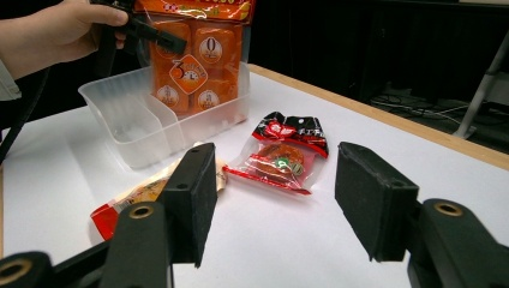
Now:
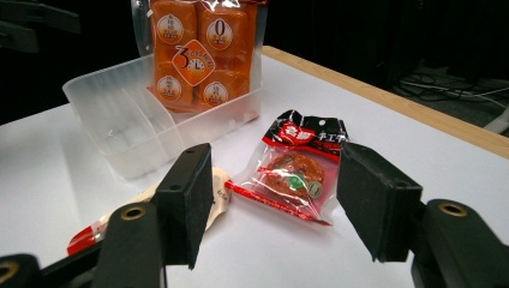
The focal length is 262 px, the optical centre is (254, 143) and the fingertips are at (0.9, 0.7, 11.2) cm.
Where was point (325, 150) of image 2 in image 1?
[304, 141]
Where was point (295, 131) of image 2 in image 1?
[279, 128]
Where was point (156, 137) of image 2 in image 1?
[162, 131]
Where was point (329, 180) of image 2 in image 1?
[308, 163]
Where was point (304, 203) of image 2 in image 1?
[289, 180]
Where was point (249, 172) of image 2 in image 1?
[241, 158]
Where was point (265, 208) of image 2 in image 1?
[256, 184]
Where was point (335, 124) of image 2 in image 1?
[312, 121]
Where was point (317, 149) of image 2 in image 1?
[298, 140]
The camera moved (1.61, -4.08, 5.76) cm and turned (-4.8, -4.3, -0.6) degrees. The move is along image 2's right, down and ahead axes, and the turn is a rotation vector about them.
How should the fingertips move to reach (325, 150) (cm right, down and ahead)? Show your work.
Same point in image 1: (304, 141)
Lens distortion: small
Without the rotation = (304, 141) rotated by (4.8, 4.3, 0.6) degrees = (325, 119)
Shift in y = 119 - 150 = -31 px
Pixels from centre = 119 - 143 = -24 px
Depth = (focal length * move down - pixels from centre * move ahead) / shift = (262 * (-4.08) - (-24) * 5.76) / (-31) = (-1068.96 - (-138.24)) / (-31) = -930.72 / (-31) = 30.0 cm
Right of the camera = (x - centre x) * depth / focal length = (325 - 254) * 30.0 / 262 = 8.1 cm
Down from the camera = (y - centre y) * depth / focal length = (150 - 143) * 30.0 / 262 = 0.8 cm
From the fingertips = (right, down, depth) - fingertips = (8.1, 0.8, 30.0) - (0.9, 0.7, 11.2) = (7.2, 0.1, 18.8) cm
Between the fingers? no
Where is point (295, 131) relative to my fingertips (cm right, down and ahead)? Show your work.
Same point in image 1: (279, 128)
Lens distortion: small
Without the rotation = (279, 128) rotated by (4.8, 4.3, 0.6) degrees = (300, 106)
Shift in y = 106 - 131 = -25 px
Pixels from centre = 106 - 143 = -37 px
Depth = (focal length * move down - pixels from centre * move ahead) / shift = (262 * (-4.08) - (-37) * 5.76) / (-25) = (-1068.96 - (-213.12)) / (-25) = -855.84 / (-25) = 34.2 cm
Right of the camera: about 5.5 cm
Down from the camera: about -1.7 cm
From the fingertips = (right, down, depth) - fingertips = (5.5, -1.7, 34.2) - (0.9, 0.7, 11.2) = (4.6, -2.4, 23.0) cm
Between the fingers? no
